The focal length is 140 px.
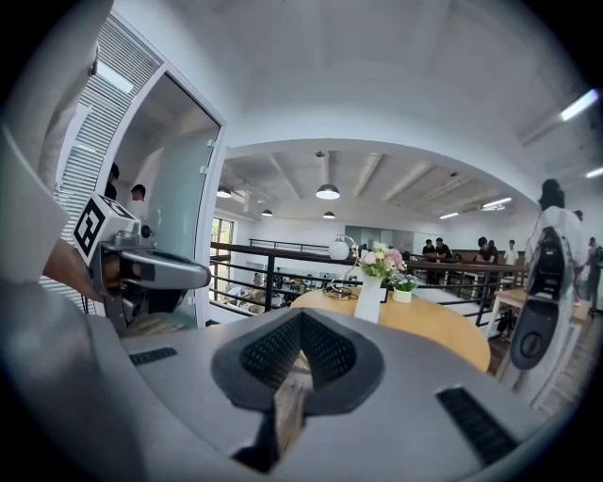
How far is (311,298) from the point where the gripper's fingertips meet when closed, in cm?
73.6

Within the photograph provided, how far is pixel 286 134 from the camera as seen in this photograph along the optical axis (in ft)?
4.11

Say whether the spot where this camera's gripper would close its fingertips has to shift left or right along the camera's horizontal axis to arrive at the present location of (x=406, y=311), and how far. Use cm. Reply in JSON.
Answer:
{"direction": "right", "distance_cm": 57.1}

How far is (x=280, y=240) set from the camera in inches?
250.09

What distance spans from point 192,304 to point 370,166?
4.82m

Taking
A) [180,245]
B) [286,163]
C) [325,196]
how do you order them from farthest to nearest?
[286,163] → [325,196] → [180,245]

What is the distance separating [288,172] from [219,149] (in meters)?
3.44

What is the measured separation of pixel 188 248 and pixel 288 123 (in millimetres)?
1601

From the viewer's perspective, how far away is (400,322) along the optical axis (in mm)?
513

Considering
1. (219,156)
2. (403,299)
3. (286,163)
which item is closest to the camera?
(403,299)

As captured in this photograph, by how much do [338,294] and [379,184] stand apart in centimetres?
522.5

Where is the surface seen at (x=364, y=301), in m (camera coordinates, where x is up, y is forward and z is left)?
(-0.222, 0.458, -0.221)

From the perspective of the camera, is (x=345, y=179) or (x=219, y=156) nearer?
(x=219, y=156)

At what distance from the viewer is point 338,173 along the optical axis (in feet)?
14.49

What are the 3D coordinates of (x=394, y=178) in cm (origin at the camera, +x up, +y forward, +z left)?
(203.8, 401.2, -306.0)

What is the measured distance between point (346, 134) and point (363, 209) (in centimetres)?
521.8

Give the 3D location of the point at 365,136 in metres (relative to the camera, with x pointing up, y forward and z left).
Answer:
(0.983, 1.115, -0.601)

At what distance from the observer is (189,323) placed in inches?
43.44

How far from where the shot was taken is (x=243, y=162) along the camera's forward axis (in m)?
3.75

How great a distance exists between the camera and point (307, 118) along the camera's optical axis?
3.990 feet

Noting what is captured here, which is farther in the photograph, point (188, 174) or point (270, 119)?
point (270, 119)

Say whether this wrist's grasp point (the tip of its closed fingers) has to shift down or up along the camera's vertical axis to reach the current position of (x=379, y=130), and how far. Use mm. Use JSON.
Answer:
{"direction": "up", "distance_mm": 1132}

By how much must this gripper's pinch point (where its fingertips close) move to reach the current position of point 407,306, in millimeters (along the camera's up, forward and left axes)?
(-340, 569, -626)

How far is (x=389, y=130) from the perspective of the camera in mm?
1070

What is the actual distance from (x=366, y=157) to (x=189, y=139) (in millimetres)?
3929

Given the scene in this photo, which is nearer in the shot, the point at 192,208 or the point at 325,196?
the point at 192,208

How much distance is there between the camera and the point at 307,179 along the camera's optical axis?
479.1 centimetres
